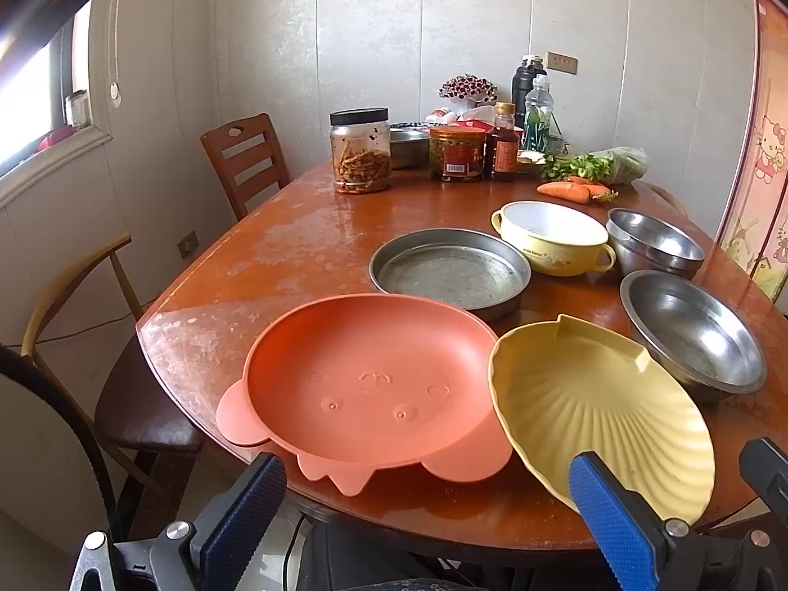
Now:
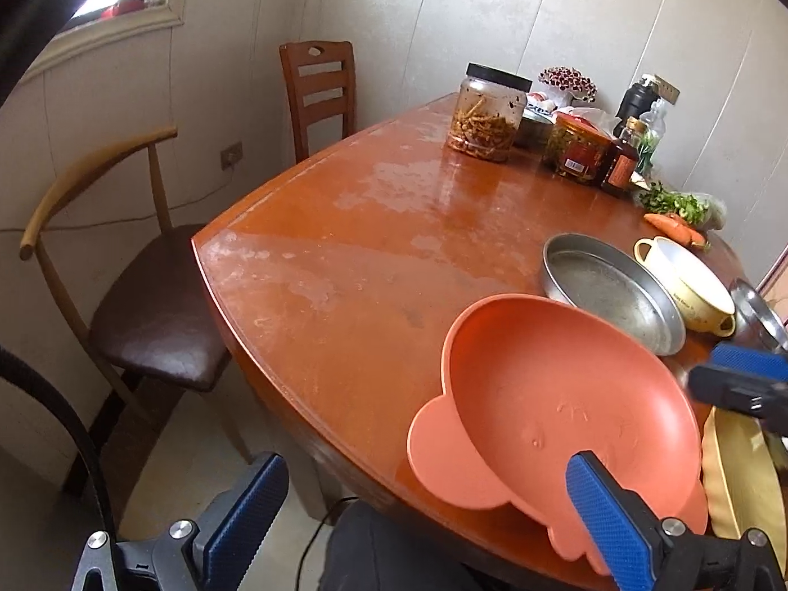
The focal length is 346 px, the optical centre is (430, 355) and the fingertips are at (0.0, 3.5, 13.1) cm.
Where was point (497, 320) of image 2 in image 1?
[306, 323]
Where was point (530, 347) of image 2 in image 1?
[340, 336]
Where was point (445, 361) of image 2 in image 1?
[247, 362]
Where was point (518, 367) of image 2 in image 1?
[329, 353]
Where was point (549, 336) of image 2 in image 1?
[357, 323]
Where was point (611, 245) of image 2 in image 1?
[455, 229]
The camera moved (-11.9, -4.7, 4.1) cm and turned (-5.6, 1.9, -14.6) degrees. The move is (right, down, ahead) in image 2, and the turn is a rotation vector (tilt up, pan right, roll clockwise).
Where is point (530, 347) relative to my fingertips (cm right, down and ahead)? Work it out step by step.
Same point in image 1: (340, 336)
Lens distortion: small
Without the rotation = (340, 336) rotated by (5.6, -1.9, 14.6) degrees = (339, 278)
Shift in x = 339 - 530 = -191 px
Pixels from centre = 339 - 430 = -91 px
Depth = (focal length * move right - pixels from centre * move ahead) / shift = (346 * (-11.9) - (-91) * 4.1) / (-191) = (-4117.4 - (-373.1)) / (-191) = -3744.3 / (-191) = 19.6 cm
Right of the camera ≈ 5.9 cm
Down from the camera ≈ -0.5 cm
Offset = (right, down, depth) - fingertips = (5.9, -0.5, 19.6) - (0.0, 3.5, 13.1) = (5.9, -4.0, 6.5) cm
Would closing now pinch that exact spot? no
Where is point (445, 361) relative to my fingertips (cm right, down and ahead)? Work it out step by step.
Same point in image 1: (247, 362)
Lens distortion: too large to triangulate
Depth ≈ 14.5 cm
Right of the camera = (x - centre x) * depth / focal length = (445 - 430) * 14.5 / 346 = 0.6 cm
Down from the camera = (y - centre y) * depth / focal length = (361 - 355) * 14.5 / 346 = 0.3 cm
Offset = (right, down, depth) - fingertips = (0.6, 0.3, 14.5) - (0.0, 3.5, 13.1) = (0.6, -3.2, 1.4) cm
Would closing now pinch that exact spot? no
